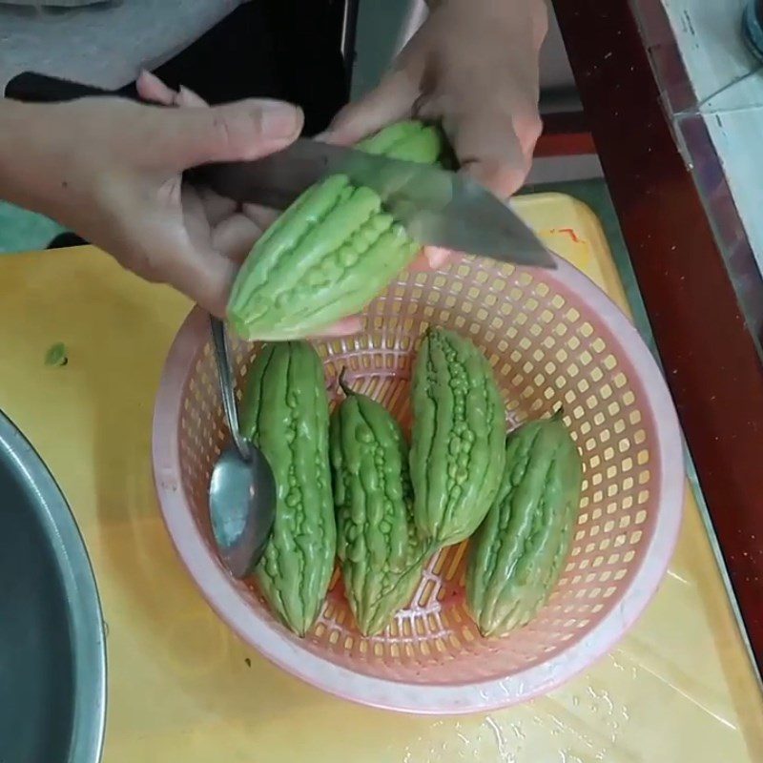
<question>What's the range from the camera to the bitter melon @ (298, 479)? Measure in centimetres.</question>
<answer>69.4 centimetres</answer>
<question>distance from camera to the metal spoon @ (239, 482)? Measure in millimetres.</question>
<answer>686 millimetres</answer>
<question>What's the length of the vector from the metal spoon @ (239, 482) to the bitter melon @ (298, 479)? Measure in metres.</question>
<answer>0.030 metres</answer>
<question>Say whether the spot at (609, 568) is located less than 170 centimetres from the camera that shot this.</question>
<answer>yes</answer>
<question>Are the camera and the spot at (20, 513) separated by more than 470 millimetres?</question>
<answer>yes</answer>
